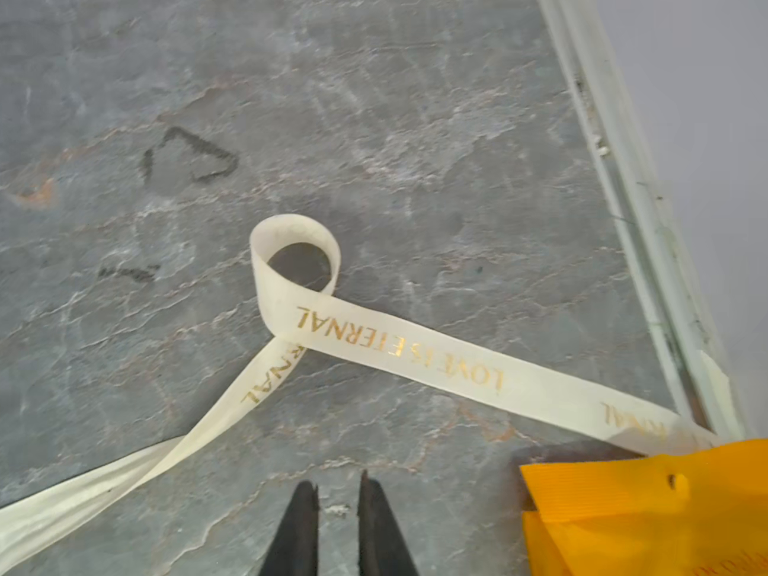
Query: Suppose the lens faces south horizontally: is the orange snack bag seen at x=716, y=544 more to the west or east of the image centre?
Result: West.
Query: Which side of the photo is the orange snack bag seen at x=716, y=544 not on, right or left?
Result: Left.
